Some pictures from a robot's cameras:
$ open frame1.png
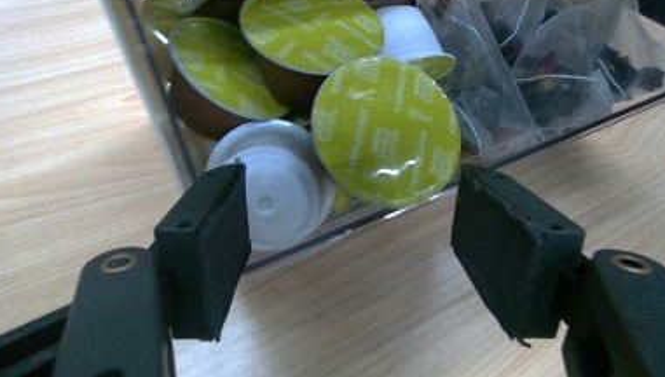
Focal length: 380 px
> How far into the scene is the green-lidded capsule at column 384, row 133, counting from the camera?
12 centimetres or so.
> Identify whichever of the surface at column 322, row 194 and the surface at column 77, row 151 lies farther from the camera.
Probably the surface at column 77, row 151.
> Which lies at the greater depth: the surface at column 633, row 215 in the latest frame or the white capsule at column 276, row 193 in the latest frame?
Probably the surface at column 633, row 215 in the latest frame.
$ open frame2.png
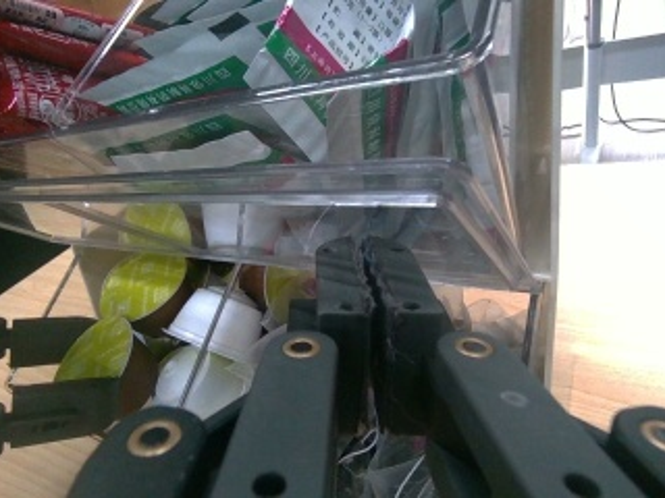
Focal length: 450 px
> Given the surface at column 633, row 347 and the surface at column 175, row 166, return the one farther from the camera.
The surface at column 633, row 347 is farther.
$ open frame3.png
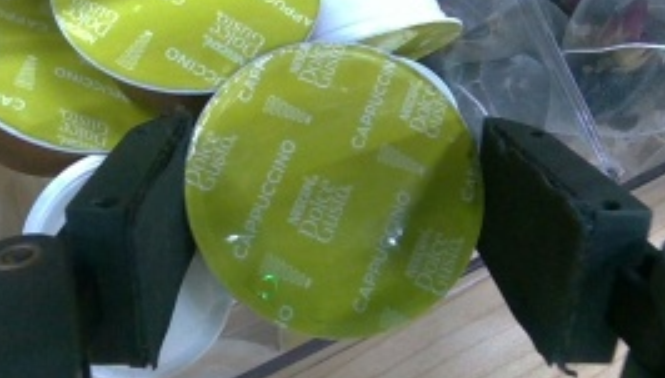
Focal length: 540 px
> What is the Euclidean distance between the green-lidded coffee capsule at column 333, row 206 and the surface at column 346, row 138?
It's about 1 centimetre.
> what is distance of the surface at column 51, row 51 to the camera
Close to 11 centimetres.
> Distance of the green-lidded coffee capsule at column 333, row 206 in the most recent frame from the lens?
Approximately 9 centimetres.
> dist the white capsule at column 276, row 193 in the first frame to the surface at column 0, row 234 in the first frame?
Around 17 centimetres, point to point.
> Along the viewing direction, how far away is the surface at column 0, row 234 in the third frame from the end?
Depth: 19 centimetres.
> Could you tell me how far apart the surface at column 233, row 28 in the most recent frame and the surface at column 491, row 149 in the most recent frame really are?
I get 5 centimetres.
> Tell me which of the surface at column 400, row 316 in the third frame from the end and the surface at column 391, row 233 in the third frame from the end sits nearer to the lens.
The surface at column 400, row 316 in the third frame from the end is in front.
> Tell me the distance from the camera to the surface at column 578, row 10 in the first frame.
It's 21 centimetres away.
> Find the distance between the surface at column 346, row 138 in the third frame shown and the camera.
Around 9 centimetres.
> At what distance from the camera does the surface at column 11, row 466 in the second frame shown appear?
It's roughly 30 centimetres from the lens.
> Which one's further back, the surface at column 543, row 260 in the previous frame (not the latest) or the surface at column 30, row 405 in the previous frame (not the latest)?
The surface at column 30, row 405 in the previous frame (not the latest), by depth.
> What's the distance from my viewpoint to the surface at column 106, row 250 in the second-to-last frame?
28 centimetres, roughly.
